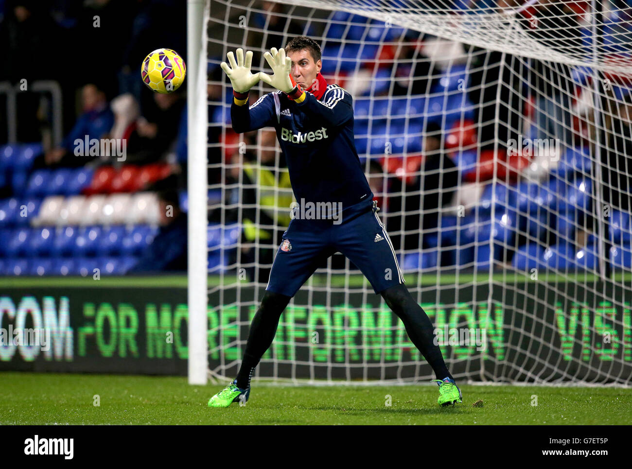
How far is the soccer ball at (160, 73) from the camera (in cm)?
989.1
